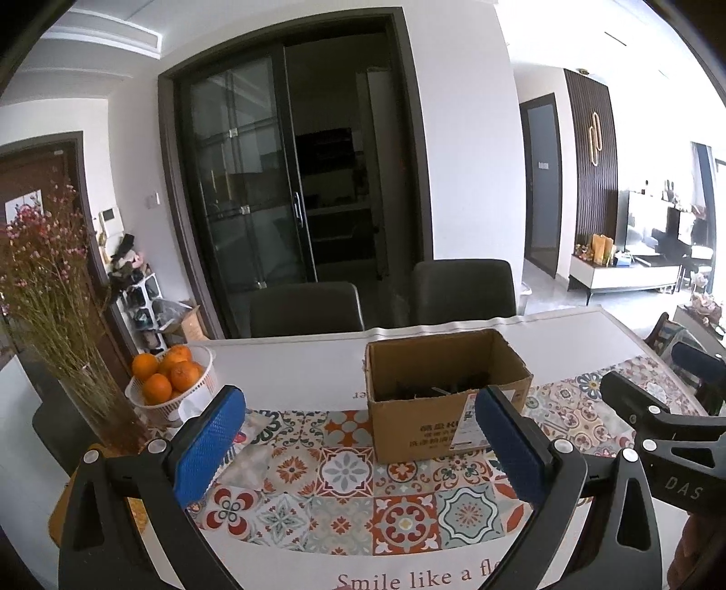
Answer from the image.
**Could you work out the distance between point <391, 238> and point <396, 453> in centimetres?**
150.5

**whats closer to the camera point <279, 332> or the open cardboard box near <443, 411>**
open cardboard box near <443, 411>

**depth from camera for point <234, 102>
Use centimetres.**
121.8

